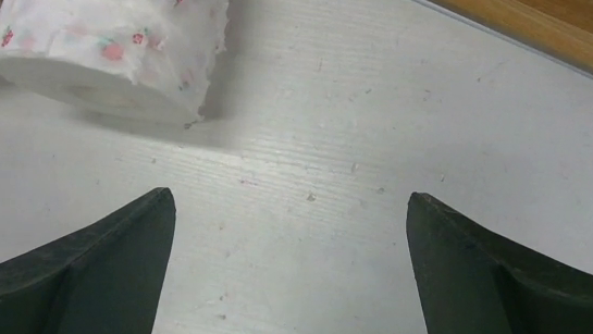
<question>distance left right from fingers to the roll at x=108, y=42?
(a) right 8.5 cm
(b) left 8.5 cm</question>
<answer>(b) left 8.5 cm</answer>
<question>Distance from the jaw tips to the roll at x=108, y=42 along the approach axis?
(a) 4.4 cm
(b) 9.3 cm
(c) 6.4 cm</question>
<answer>(b) 9.3 cm</answer>
